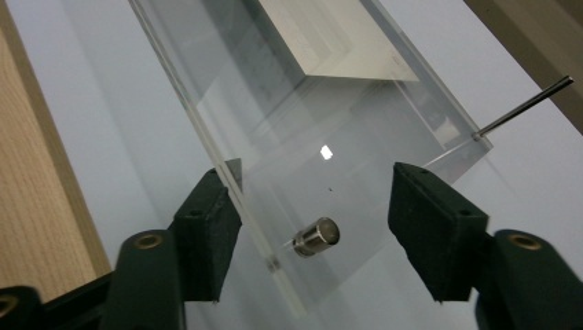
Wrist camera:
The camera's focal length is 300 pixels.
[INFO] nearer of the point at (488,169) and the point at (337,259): The point at (337,259)
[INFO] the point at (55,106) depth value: 4.8 in
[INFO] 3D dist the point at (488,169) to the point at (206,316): 9.0 in
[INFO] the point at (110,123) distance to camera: 5.0 in
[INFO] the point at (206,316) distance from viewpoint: 4.5 in
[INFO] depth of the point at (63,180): 4.7 in
